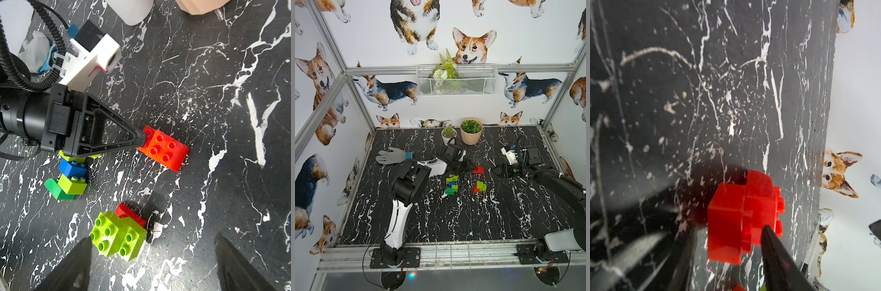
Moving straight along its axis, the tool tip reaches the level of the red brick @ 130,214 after 10 centimetres.
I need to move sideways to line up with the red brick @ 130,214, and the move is 3 centimetres to the left.
